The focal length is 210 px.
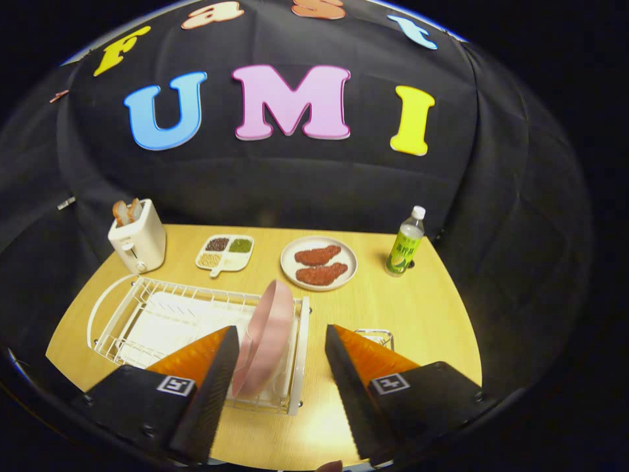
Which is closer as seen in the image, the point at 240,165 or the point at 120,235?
the point at 120,235

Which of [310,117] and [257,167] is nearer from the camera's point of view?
[310,117]

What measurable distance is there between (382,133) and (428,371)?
736mm

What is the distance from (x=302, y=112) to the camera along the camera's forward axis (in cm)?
55.3

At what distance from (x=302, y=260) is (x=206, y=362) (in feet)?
1.553

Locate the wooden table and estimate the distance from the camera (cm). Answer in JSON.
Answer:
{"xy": [424, 314], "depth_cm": 42.8}

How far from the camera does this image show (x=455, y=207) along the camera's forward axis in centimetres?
83.5

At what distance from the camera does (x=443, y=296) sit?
0.474 m

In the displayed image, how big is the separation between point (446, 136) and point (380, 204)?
436 mm

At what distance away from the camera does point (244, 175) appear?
0.660 metres

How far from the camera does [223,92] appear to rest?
466 millimetres

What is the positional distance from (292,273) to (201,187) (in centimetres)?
47.6

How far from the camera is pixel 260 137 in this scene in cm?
58.9

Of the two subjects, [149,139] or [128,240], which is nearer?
[128,240]

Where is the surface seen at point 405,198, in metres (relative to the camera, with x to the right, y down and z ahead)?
(0.362, -0.170, 0.781)

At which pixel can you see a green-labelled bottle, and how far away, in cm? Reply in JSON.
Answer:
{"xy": [405, 244], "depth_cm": 47.5}

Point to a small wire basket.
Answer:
(378,337)

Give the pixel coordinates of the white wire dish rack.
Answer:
[149, 314]

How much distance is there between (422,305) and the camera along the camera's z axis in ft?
1.482

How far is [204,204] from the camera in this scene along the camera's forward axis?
2.309ft

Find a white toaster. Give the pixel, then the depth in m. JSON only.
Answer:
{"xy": [138, 241], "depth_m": 0.400}

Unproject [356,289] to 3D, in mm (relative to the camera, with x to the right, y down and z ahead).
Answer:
(104, 145, 494)

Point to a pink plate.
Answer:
(268, 334)
